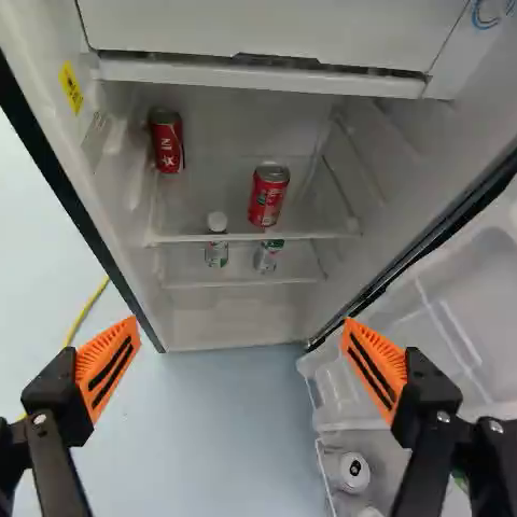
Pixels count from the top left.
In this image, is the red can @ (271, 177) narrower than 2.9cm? no
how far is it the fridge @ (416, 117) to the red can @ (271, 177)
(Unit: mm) 207mm
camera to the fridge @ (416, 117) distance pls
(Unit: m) 0.34m
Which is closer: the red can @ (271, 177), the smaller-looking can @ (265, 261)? the red can
